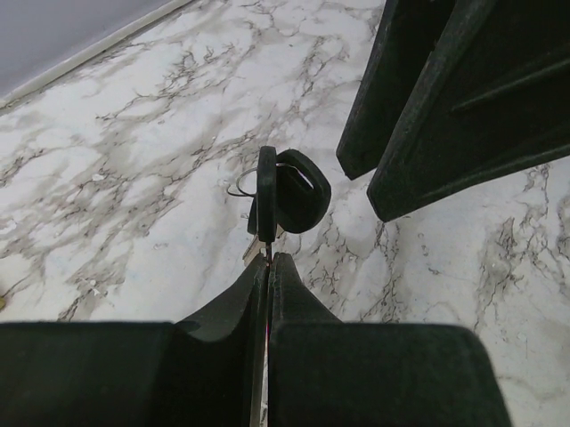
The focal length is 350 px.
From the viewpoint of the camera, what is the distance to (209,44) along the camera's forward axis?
455mm

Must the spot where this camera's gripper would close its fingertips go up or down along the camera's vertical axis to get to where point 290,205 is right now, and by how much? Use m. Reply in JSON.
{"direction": "up", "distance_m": 0.023}

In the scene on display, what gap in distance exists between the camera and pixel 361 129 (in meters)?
0.137

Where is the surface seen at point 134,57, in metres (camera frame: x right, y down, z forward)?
(-0.193, -0.202, 0.434)

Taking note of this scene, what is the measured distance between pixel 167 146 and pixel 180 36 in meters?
0.194

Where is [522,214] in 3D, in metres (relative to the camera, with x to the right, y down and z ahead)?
(0.235, -0.003, 0.347)

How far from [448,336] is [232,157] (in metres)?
0.343

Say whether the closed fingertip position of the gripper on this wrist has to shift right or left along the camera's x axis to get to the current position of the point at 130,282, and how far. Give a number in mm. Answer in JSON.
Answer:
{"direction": "left", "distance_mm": 124}

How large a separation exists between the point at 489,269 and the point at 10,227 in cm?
43.2

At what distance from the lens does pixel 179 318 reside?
27.6cm

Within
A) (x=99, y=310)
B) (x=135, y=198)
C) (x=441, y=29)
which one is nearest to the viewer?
(x=441, y=29)

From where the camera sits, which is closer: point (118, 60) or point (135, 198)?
point (135, 198)

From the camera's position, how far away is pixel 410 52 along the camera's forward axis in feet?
0.416

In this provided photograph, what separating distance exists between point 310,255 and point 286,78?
0.238 meters

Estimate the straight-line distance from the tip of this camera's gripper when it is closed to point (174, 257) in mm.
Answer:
179

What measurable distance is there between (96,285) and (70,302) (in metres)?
0.022

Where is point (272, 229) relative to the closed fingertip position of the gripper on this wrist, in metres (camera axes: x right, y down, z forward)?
(0.003, -0.015, -0.044)

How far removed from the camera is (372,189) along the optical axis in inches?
4.12

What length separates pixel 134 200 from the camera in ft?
1.079

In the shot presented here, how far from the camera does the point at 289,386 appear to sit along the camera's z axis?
0.031m

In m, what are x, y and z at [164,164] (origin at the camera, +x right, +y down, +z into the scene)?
(-0.125, -0.055, 0.352)

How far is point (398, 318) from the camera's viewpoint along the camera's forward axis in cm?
28.6

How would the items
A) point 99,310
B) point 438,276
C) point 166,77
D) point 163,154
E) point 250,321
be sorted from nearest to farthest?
point 250,321 → point 99,310 → point 438,276 → point 163,154 → point 166,77

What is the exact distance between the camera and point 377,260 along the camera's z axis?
1.024 ft

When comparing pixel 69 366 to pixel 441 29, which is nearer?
pixel 69 366

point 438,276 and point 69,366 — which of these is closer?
point 69,366
